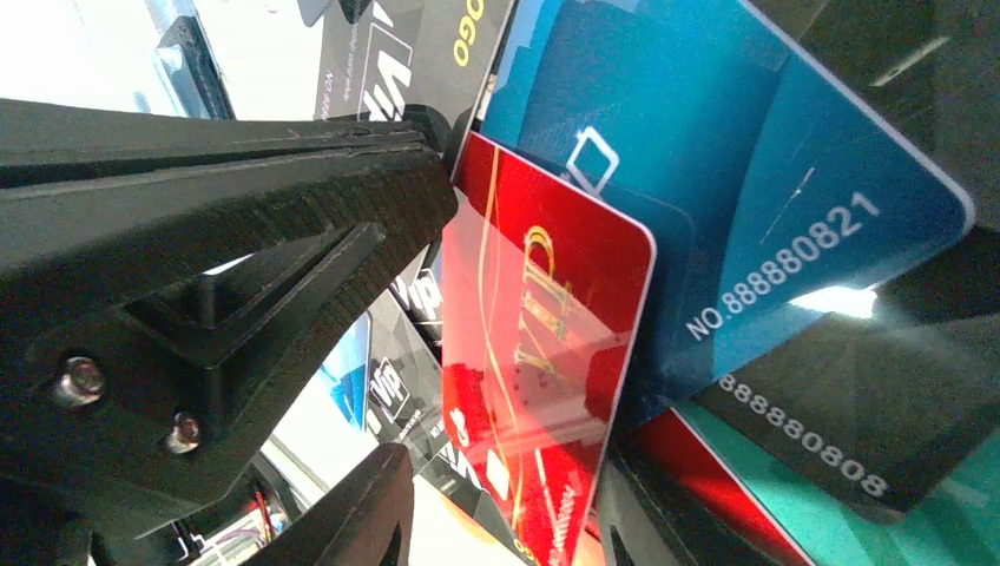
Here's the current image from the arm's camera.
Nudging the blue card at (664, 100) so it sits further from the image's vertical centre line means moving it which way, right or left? right
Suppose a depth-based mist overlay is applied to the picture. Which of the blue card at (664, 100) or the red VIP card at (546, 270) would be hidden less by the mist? the blue card
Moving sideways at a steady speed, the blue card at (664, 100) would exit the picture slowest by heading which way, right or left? left
